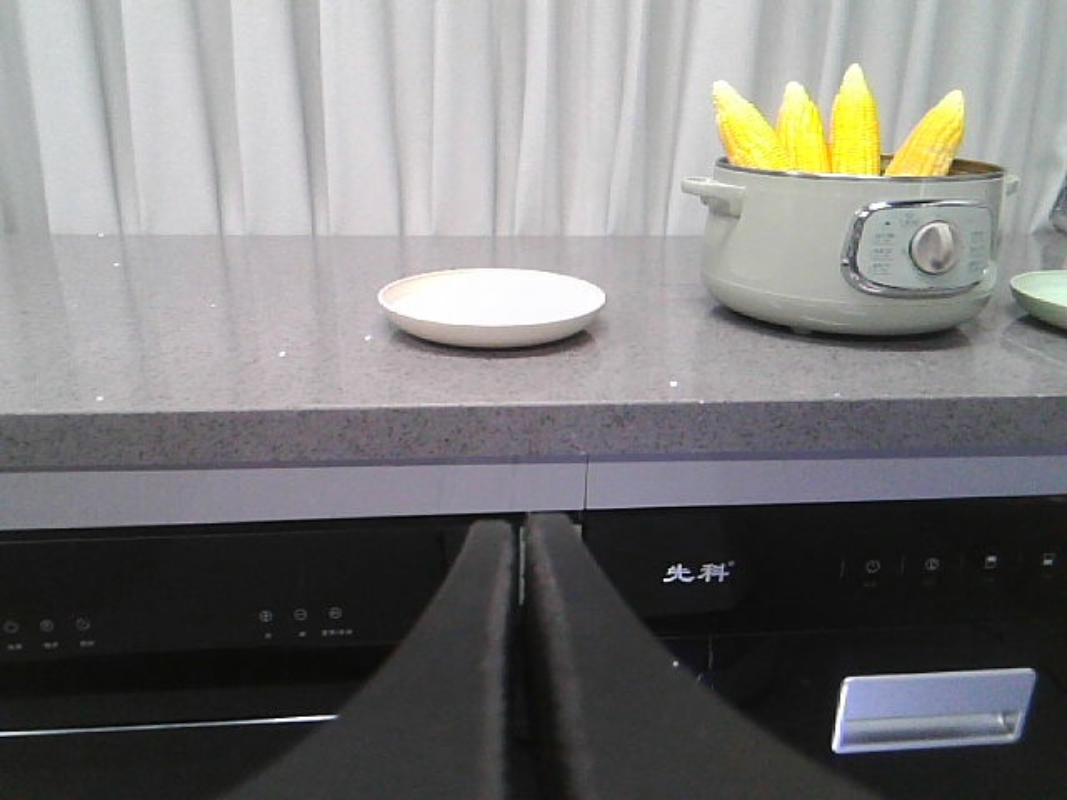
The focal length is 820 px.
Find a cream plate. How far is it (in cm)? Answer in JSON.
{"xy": [1039, 290], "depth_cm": 79.3}
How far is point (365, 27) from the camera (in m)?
1.062
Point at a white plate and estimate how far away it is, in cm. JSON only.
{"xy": [497, 307], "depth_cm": 75.8}
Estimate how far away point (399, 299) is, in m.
0.738
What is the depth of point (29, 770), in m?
0.617
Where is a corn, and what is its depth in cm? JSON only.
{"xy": [927, 150], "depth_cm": 74.3}
